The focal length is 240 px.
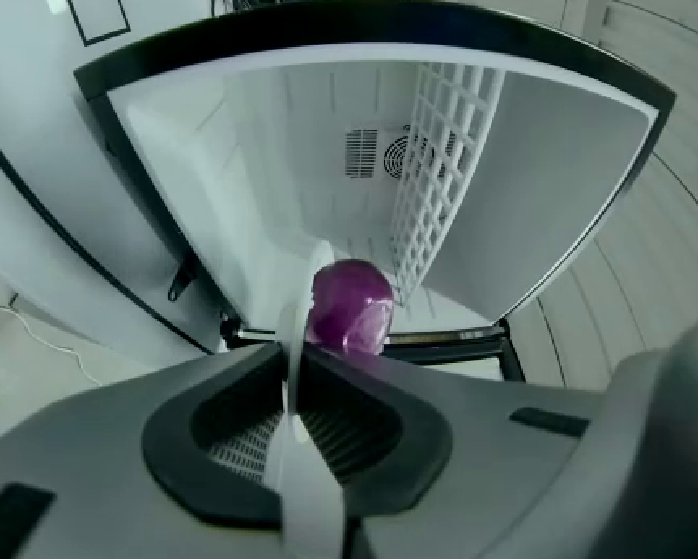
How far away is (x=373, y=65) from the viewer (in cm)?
24.3

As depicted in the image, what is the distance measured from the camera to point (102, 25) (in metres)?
0.065

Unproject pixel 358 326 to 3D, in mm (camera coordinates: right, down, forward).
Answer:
(5, 22, 119)

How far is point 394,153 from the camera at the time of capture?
0.356m

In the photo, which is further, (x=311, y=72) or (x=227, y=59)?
(x=311, y=72)

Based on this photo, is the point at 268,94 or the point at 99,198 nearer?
the point at 99,198

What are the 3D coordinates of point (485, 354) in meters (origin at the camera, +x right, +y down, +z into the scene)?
(0.217, 0.122, 0.392)

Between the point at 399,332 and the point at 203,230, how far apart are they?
0.325 m

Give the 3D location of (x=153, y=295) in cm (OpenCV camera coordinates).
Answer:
(-19.6, 2.6, 20.4)

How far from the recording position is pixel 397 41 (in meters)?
0.086

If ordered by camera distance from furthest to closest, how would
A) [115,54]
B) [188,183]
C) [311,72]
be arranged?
1. [311,72]
2. [188,183]
3. [115,54]

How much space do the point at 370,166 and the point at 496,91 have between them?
0.258m

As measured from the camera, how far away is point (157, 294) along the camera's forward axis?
21.2cm

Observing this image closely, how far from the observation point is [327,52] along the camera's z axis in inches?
3.40

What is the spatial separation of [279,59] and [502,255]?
407mm

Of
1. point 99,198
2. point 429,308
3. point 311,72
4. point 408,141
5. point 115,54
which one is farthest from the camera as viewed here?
point 429,308

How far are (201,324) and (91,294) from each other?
0.616 ft

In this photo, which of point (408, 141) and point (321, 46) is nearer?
point (321, 46)

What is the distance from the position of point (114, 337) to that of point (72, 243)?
9.5 cm

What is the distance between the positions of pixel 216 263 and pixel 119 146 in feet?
0.519

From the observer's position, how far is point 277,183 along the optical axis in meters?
0.398

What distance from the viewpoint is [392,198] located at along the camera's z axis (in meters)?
0.441

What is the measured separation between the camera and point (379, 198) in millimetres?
442
